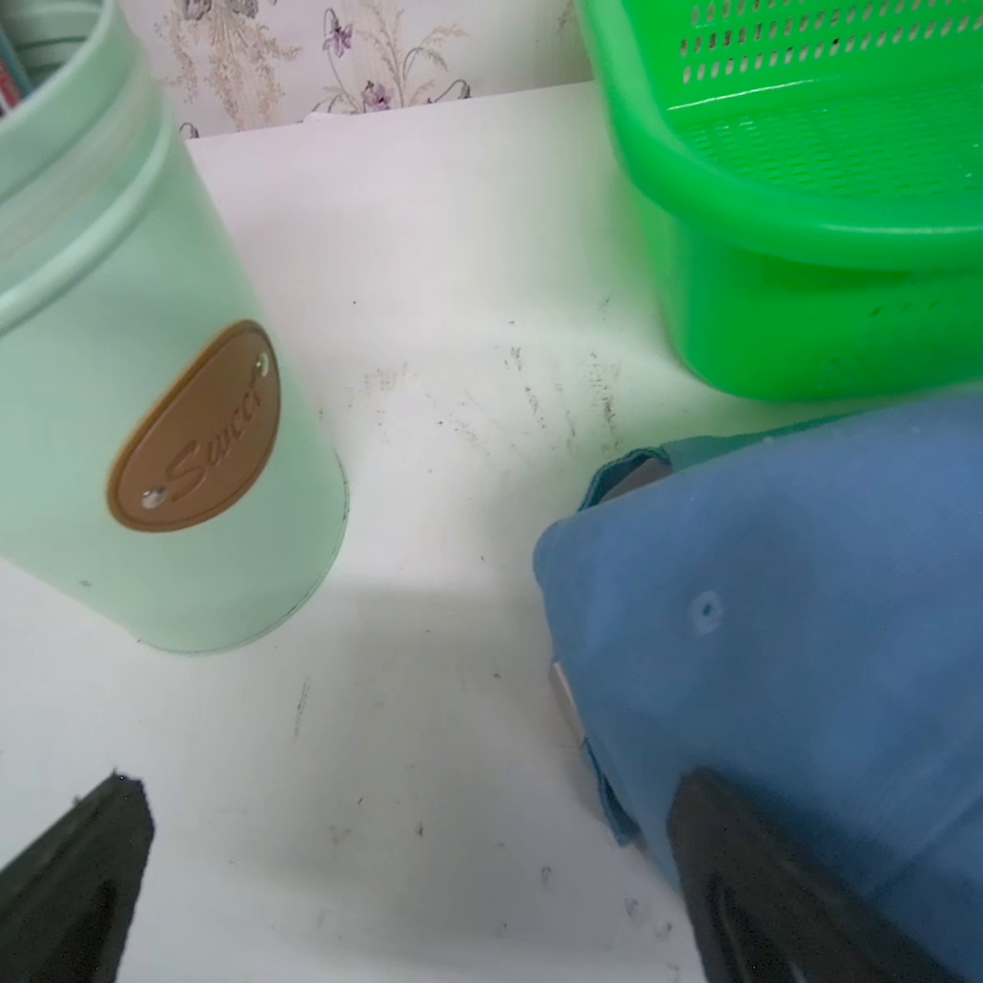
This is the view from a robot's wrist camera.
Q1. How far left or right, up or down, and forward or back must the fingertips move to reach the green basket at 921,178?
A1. right: 9.2 in, up: 3.6 in, forward: 8.7 in

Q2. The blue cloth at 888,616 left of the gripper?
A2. no

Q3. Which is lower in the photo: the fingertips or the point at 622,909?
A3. the point at 622,909

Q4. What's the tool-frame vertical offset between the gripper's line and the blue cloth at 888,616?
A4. up: 1.4 in

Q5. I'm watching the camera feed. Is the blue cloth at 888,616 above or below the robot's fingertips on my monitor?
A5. above

